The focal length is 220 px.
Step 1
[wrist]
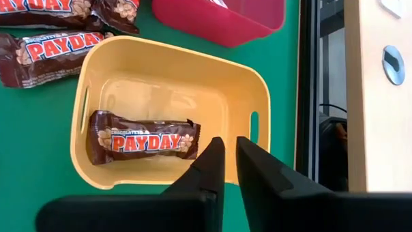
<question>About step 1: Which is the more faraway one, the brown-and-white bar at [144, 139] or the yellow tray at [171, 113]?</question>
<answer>The yellow tray</answer>
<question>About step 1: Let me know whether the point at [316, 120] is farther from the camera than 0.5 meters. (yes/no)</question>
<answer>No</answer>
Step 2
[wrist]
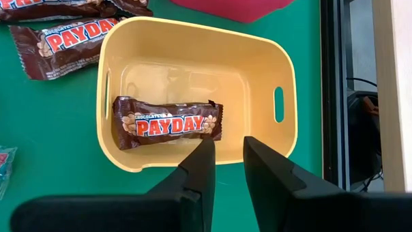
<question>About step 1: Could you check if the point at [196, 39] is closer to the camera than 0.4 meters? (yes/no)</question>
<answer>Yes</answer>
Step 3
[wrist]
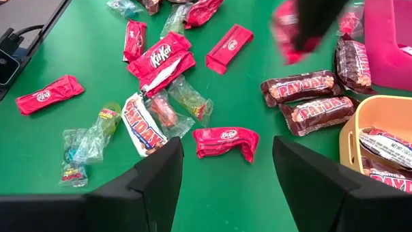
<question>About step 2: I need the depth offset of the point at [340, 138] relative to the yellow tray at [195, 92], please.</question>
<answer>0.05 meters</answer>
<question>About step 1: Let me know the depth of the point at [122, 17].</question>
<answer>0.19 meters</answer>
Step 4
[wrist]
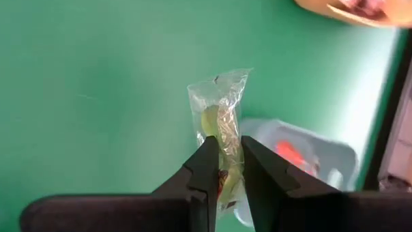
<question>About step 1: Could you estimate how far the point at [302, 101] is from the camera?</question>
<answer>0.31 meters</answer>
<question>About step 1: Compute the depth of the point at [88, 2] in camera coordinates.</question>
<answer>0.18 meters</answer>
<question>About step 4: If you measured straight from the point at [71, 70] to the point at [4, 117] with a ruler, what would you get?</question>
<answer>0.06 meters</answer>
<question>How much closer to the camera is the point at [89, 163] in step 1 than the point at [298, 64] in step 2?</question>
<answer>0.12 meters</answer>
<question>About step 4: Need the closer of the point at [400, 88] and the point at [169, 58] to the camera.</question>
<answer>The point at [169, 58]</answer>
